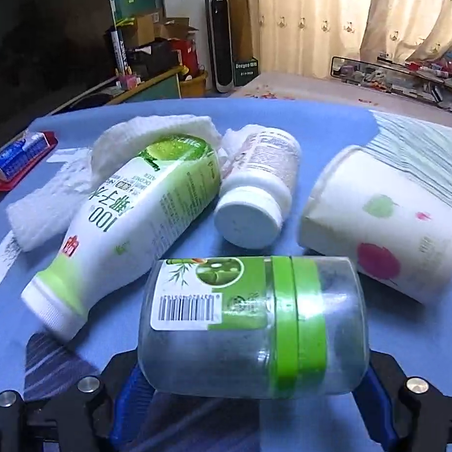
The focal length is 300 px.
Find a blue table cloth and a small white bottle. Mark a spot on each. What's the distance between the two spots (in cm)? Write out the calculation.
Blue table cloth: pixel (297, 434), depth ≈ 12.2 cm
Small white bottle: pixel (259, 182), depth ≈ 17.6 cm
Difference across the image ≈ 12.8 cm
Depth difference = 17.6 - 12.2 = 5.4 cm
Distance = sqrt(difference across the image^2 + depth difference^2) = sqrt(12.8^2 + 5.4^2) = 13.9 cm
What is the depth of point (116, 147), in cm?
20.2
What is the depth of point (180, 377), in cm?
8.4
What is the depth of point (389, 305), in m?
0.165
